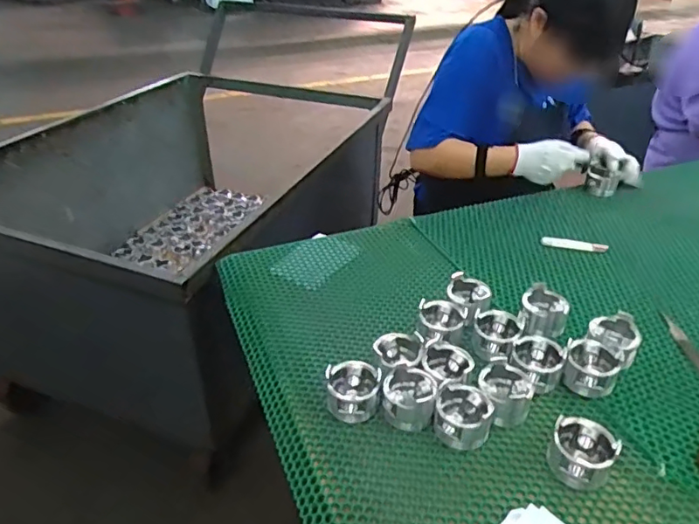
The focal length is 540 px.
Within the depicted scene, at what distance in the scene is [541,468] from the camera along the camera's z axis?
60.2cm

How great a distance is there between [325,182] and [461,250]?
1.648 ft

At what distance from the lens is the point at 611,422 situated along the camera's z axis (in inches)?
25.61

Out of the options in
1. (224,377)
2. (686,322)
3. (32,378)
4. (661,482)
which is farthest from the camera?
(32,378)

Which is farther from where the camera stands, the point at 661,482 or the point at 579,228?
the point at 579,228

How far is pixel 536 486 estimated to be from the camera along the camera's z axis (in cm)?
58.1

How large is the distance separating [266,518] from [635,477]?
1.443 m

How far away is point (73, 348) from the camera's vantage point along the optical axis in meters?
1.403

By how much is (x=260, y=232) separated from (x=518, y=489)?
657mm

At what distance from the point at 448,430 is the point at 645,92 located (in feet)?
5.032

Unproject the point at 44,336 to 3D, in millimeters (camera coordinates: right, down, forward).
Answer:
(-726, 178, 1288)

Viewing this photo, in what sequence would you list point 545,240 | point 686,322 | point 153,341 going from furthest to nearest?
point 153,341
point 545,240
point 686,322

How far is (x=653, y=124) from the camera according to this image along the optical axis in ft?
5.915

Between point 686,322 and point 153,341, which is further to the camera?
point 153,341

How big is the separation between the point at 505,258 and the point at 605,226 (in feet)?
0.822

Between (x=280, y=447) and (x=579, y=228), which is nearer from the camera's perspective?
(x=280, y=447)

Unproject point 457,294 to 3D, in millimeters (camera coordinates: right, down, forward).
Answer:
(162, 49, 811)

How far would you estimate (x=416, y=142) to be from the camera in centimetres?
116.0

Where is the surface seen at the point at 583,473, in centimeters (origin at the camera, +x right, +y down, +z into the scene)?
(24.4, 22.1, 56.4)

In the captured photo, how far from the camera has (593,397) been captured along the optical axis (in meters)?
0.683

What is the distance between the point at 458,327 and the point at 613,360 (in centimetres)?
19.9

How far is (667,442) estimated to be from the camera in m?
0.623

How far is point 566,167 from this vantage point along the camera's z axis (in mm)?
1097
